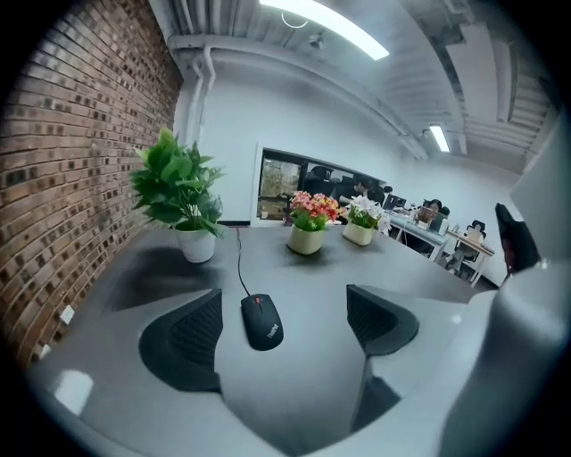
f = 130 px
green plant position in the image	[177, 192]
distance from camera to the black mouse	0.19 meters.
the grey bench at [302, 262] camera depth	0.39 meters.
